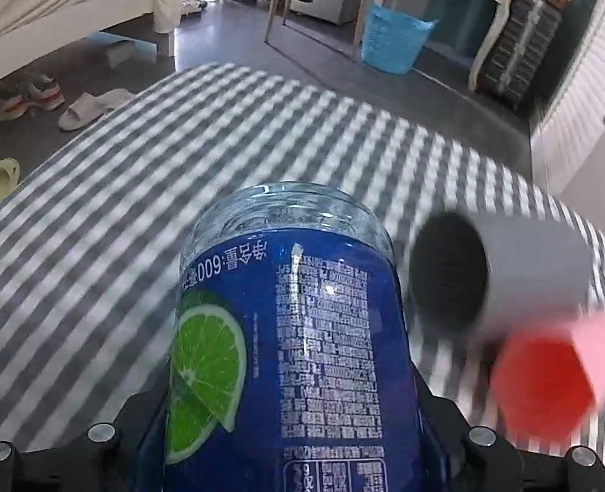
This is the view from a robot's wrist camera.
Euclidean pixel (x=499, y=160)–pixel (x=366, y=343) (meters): 1.66
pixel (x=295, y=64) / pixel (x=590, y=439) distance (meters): 1.76
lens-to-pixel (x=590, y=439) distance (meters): 0.16
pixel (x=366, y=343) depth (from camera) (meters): 0.09
